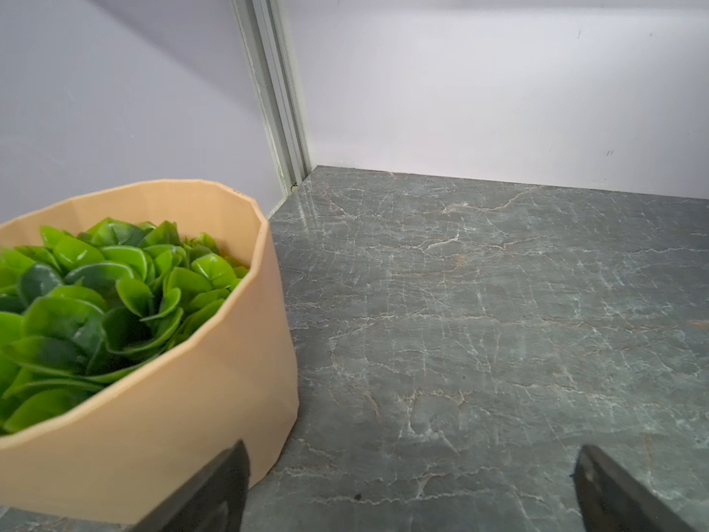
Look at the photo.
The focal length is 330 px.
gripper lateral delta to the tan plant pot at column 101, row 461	left by 9 cm
